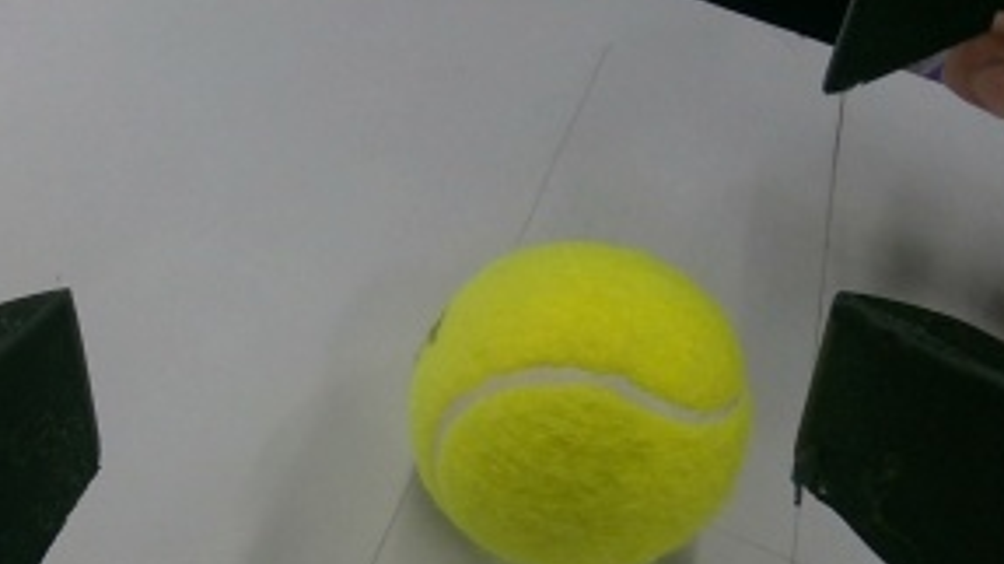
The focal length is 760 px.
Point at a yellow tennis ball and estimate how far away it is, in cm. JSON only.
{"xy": [582, 415], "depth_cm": 12.4}
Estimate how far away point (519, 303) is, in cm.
13.4
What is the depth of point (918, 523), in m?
0.069
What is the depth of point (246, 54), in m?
0.258
